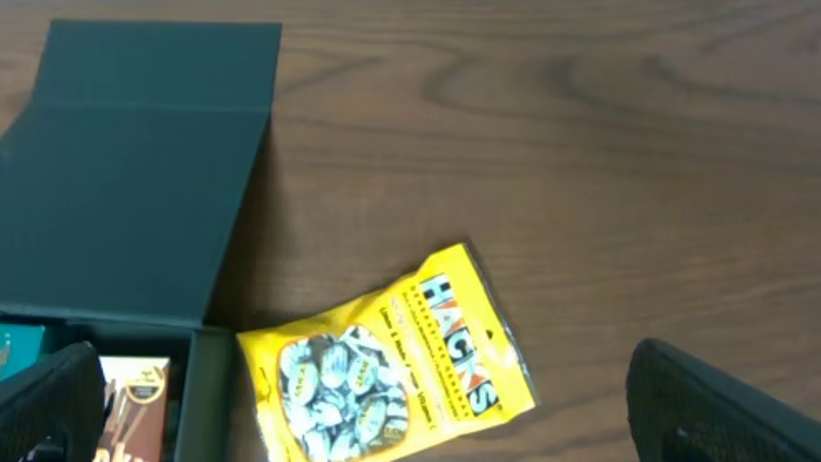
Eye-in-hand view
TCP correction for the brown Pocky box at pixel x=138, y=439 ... Left: 13.6 cm, down: 20.9 cm
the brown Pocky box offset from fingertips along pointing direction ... 16.3 cm
